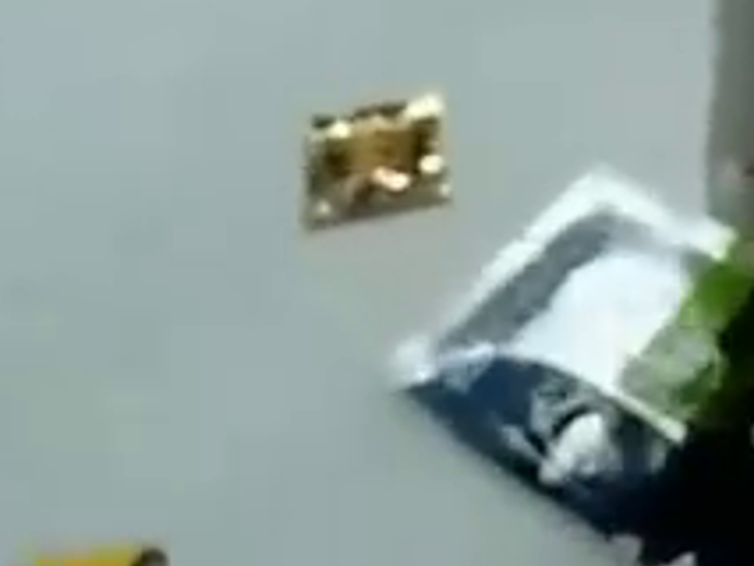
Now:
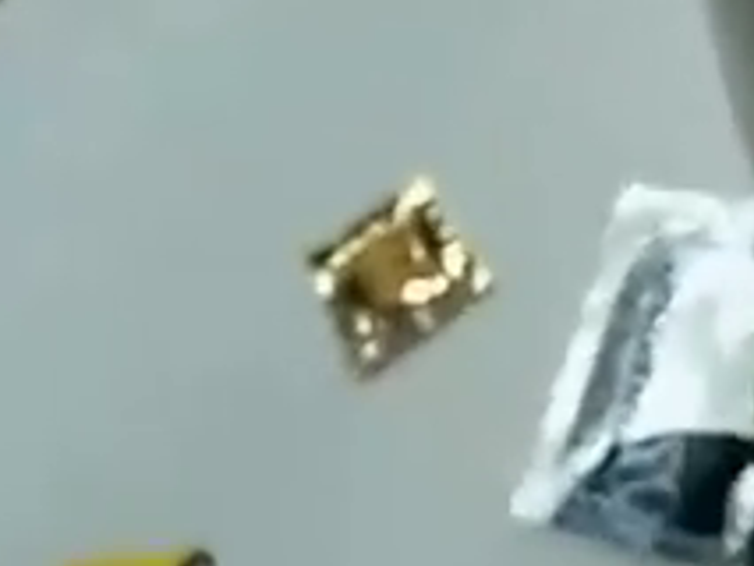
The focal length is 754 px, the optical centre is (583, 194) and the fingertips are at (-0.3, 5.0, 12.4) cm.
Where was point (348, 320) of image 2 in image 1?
[319, 179]
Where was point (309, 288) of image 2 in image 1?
[300, 143]
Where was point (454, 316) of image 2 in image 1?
[408, 209]
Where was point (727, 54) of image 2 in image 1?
[717, 79]
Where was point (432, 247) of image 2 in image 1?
[416, 151]
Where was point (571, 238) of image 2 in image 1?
[531, 184]
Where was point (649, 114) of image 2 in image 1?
[637, 115]
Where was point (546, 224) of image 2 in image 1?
[516, 167]
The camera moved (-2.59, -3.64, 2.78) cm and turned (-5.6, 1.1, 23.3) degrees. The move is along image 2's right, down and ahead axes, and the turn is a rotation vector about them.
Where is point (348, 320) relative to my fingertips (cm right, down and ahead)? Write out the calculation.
Match in image 1: (319, 179)
Lens distortion: small
Corrected for the turn = (319, 179) rotated by (5.6, -1.1, -23.3) degrees = (304, 216)
Disparity in y = 216 - 320 = -104 px
Pixels from centre = 216 - 194 = 22 px
Depth = (focal length × move down - pixels from centre × move ahead) / disparity = (754 × (-3.64) - 22 × 2.78) / (-104) = (-2744.56 - 61.16) / (-104) = -2805.72 / (-104) = 27.0 cm
Right of the camera ≈ -8.8 cm
Down from the camera ≈ 4.7 cm
Offset = (right, down, depth) - fingertips = (-8.8, 4.7, 27.0) - (-0.3, 5.0, 12.4) = (-8.5, -0.3, 14.6) cm
Between the fingers? no
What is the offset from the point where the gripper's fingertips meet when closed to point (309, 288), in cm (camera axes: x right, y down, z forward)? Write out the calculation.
Match in image 1: (300, 143)
Lens distortion: large, but it has little effect on this depth
Corrected for the turn = (300, 143) rotated by (5.6, -1.1, -23.3) degrees = (271, 191)
Disparity in y = 191 - 288 = -97 px
Pixels from centre = 191 - 194 = -3 px
Depth = (focal length × move down - pixels from centre × move ahead) / disparity = (754 × (-3.64) - (-3) × 2.78) / (-97) = (-2744.56 - (-8.34)) / (-97) = -2736.22 / (-97) = 28.2 cm
Right of the camera ≈ -10.8 cm
Down from the camera ≈ 3.7 cm
Offset = (right, down, depth) - fingertips = (-10.8, 3.7, 28.2) - (-0.3, 5.0, 12.4) = (-10.5, -1.3, 15.8) cm
Between the fingers? no
